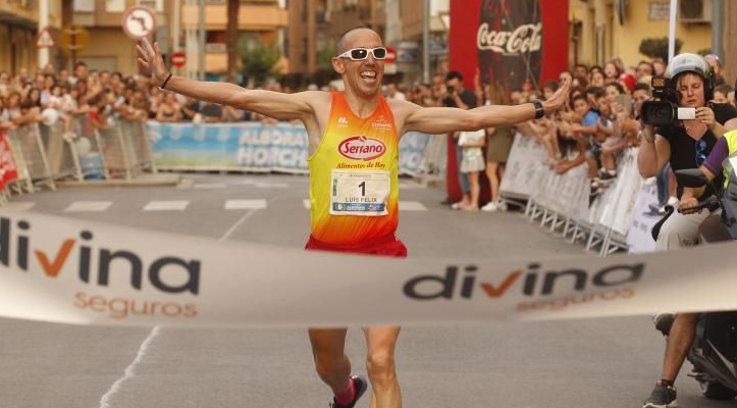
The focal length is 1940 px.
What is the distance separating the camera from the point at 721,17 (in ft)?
73.0

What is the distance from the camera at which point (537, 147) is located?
25729mm

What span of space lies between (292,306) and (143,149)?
36427mm

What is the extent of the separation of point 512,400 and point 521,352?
226 centimetres

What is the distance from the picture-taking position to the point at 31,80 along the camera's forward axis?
122 ft

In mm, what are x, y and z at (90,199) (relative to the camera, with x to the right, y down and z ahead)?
(-4520, -74, 31467)

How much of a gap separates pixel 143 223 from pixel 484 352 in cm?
1299

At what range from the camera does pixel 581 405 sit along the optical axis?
33.7ft

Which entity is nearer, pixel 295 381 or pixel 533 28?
pixel 295 381

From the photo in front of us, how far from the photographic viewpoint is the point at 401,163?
42069mm

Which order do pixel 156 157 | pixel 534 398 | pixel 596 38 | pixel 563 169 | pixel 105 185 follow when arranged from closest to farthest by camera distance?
1. pixel 534 398
2. pixel 563 169
3. pixel 105 185
4. pixel 156 157
5. pixel 596 38

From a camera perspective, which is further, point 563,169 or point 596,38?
point 596,38

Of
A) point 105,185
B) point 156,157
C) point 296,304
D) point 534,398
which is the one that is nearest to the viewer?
point 296,304

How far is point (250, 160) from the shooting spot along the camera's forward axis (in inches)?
1773

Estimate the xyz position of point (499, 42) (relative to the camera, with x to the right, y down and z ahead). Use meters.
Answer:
(2.01, -2.47, 29.56)

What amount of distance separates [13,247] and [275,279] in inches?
33.4

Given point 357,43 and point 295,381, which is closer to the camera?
point 357,43

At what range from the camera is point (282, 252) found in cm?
617

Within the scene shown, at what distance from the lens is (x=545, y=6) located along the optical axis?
97.1ft

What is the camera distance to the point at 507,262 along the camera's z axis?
20.2ft

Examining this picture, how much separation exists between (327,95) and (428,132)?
1.94ft

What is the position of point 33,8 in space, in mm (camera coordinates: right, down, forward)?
(-12150, -7072, 70268)

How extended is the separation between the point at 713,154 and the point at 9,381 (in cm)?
424
